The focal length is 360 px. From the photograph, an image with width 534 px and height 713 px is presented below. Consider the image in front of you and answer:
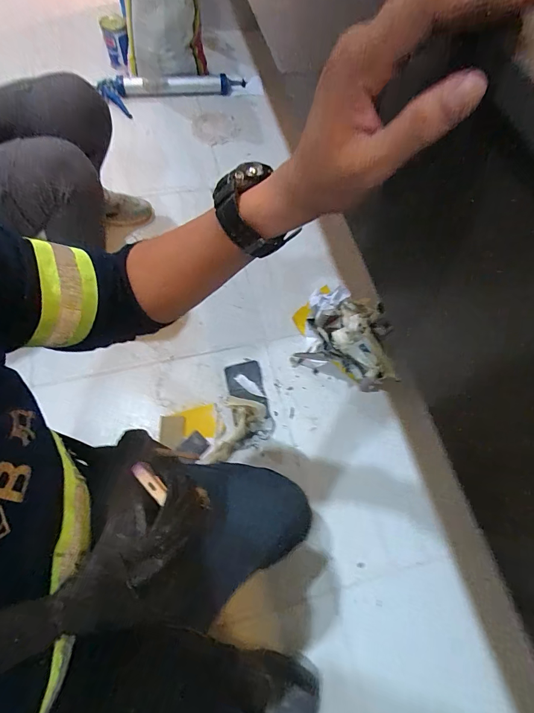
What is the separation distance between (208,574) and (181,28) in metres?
1.61

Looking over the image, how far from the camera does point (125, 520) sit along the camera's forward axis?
318 millimetres

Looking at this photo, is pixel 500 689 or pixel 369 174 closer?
pixel 369 174

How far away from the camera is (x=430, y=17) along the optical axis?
0.517ft

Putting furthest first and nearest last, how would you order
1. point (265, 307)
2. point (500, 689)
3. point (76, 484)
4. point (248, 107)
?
point (248, 107), point (265, 307), point (500, 689), point (76, 484)

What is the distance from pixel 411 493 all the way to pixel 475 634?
286 mm

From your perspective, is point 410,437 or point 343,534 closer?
point 343,534

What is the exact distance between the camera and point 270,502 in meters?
0.59

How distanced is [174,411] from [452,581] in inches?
28.80

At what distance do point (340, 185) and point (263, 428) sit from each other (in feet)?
2.41

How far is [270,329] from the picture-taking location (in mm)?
1019

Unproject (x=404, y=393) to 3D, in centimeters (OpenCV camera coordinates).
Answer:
(34.6, 9.4, 91.1)

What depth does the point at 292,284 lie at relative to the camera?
3.510 feet

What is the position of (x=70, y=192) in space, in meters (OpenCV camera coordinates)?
(-0.344, -0.287, 0.632)

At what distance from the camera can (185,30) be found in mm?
1232

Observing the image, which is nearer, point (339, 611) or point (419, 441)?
point (339, 611)

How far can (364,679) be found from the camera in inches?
27.61

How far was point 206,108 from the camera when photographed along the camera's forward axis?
137.7cm

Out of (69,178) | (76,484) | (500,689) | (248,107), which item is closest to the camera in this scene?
(76,484)

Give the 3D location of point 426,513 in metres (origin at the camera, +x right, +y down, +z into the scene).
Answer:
(0.369, 0.363, 0.834)

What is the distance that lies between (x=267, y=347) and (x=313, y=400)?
19.2cm

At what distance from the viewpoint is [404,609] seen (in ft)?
2.48

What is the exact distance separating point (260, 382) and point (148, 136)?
1.10m
